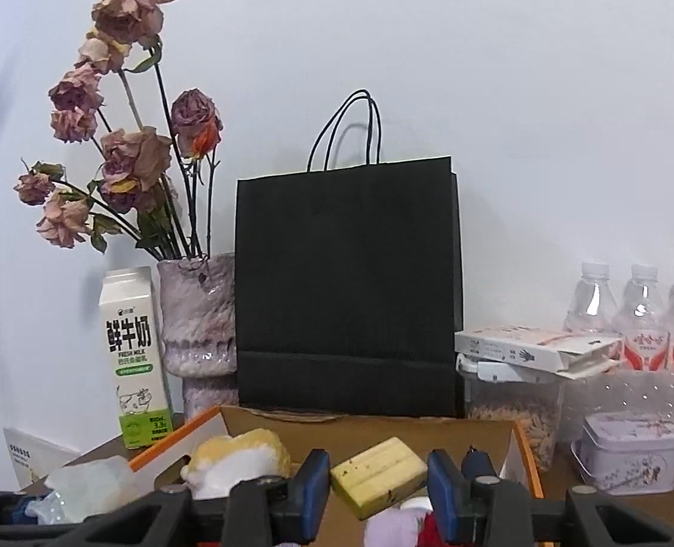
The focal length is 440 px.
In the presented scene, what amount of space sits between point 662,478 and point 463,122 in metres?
0.464

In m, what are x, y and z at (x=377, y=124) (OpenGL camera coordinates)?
(0.045, 0.181, -0.514)

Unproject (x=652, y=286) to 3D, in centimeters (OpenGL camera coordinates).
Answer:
(36.3, 0.1, -42.2)

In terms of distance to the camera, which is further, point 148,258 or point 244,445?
point 148,258

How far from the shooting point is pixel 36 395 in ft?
2.894

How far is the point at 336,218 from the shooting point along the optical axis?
0.464 m

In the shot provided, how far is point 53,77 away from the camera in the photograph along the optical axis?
804 millimetres

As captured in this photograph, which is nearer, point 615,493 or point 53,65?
point 615,493

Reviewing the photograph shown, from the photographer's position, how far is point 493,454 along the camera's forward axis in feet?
1.294

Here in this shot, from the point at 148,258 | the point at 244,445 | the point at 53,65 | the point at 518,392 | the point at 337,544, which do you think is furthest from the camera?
the point at 53,65

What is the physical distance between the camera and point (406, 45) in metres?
0.532

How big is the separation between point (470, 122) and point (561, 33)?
0.600 ft

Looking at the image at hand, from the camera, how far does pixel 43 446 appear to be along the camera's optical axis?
2.900ft

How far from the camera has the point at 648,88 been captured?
42.3 cm

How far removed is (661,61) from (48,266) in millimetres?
1131

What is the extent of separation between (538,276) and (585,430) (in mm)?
191

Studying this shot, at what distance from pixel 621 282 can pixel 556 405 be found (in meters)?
0.182

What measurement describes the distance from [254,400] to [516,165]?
1.378ft

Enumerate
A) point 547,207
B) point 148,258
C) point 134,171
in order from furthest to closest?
point 148,258 > point 547,207 > point 134,171

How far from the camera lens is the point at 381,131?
553 millimetres

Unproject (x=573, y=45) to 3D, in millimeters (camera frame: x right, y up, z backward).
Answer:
(284, 308, -454)

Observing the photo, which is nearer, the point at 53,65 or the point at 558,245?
the point at 558,245

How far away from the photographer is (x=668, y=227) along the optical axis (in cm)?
42.6
